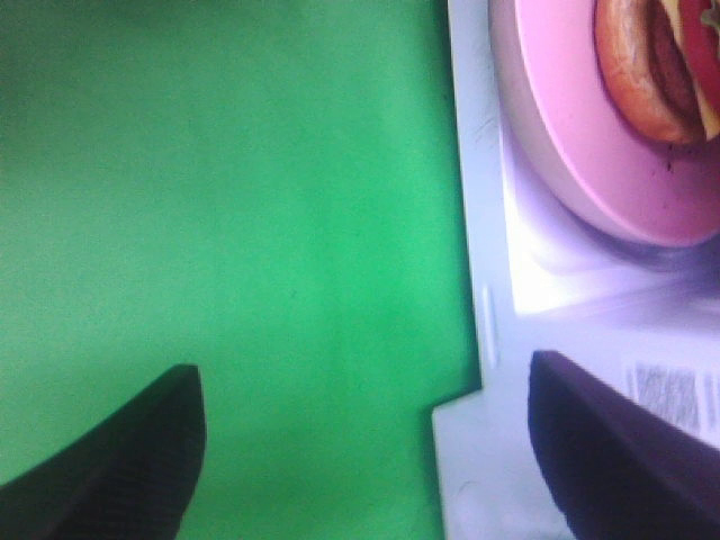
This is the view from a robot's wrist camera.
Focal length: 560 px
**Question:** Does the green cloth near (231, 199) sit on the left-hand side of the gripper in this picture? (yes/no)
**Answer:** Yes

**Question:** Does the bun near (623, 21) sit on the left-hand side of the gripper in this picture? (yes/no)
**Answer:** No

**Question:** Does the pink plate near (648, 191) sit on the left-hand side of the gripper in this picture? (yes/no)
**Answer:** No

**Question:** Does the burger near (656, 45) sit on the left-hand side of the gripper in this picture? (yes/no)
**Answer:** No

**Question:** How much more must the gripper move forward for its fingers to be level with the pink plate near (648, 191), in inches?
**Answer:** Something like 6.8 inches.

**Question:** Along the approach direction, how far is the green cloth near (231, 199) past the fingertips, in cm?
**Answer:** That'd be 12.9 centimetres.

